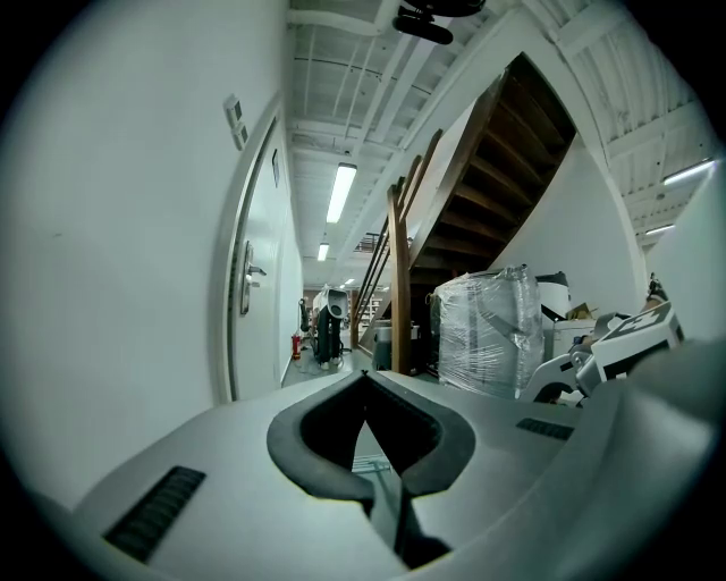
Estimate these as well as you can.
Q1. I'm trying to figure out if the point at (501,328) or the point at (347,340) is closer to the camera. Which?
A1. the point at (501,328)

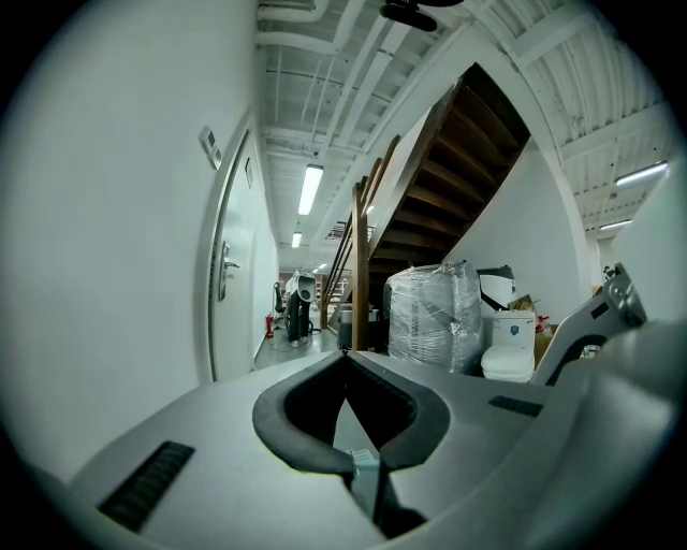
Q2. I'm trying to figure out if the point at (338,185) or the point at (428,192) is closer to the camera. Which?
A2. the point at (428,192)

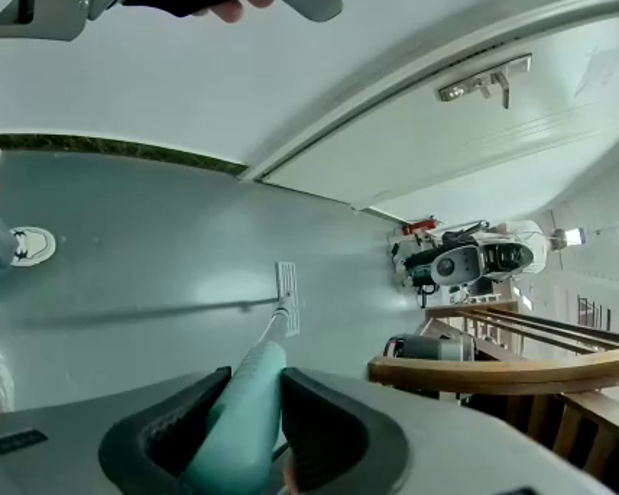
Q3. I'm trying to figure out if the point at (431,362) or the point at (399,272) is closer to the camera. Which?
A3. the point at (431,362)

